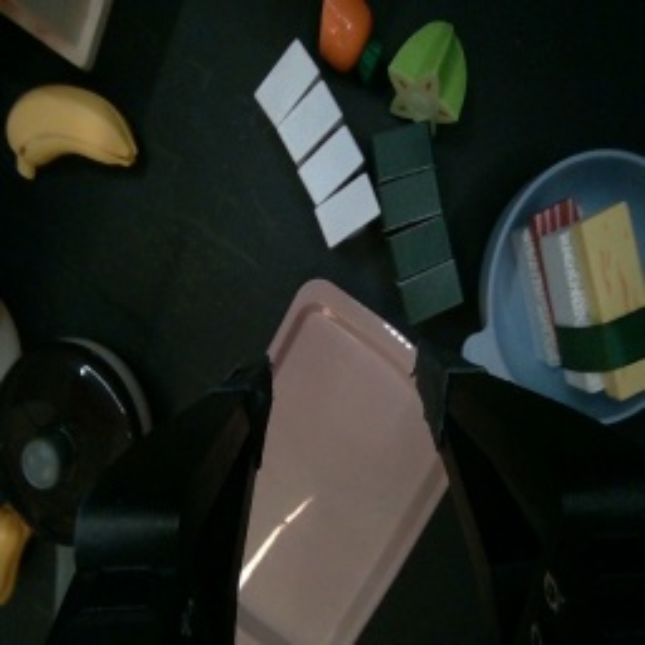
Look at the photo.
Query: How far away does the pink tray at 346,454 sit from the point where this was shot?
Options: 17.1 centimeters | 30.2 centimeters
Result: 30.2 centimeters
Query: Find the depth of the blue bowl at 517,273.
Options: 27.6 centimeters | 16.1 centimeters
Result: 27.6 centimeters
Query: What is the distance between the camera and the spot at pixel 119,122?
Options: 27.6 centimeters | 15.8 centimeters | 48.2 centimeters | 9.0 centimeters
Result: 27.6 centimeters
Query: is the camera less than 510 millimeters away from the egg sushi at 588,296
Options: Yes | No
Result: Yes
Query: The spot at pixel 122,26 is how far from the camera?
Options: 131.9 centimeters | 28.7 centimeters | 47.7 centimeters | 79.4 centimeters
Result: 28.7 centimeters
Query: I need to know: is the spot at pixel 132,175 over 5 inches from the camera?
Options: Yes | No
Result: Yes
